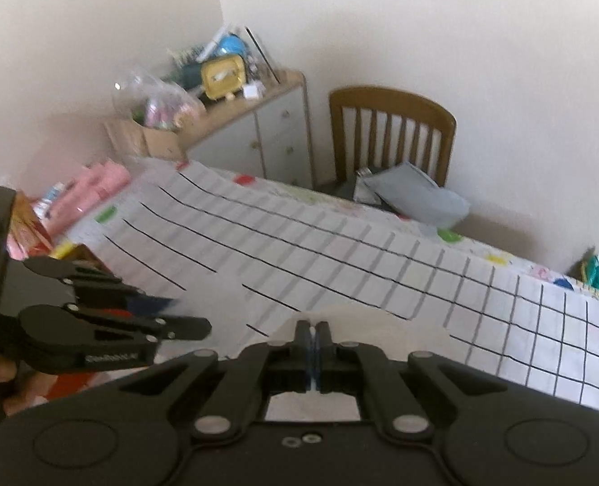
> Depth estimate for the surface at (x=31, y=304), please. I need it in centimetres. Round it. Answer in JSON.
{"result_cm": 15}
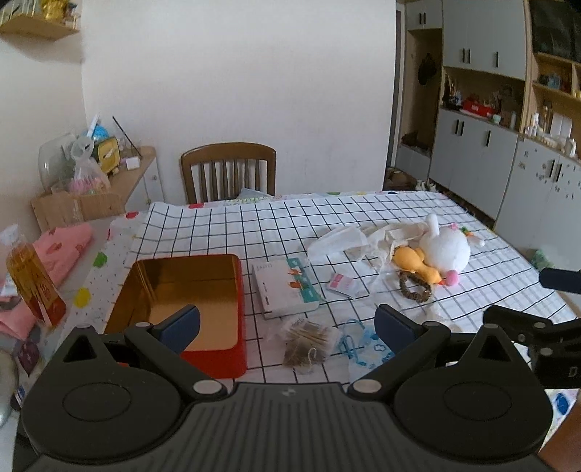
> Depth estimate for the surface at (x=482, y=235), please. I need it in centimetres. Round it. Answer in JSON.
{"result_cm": 58}
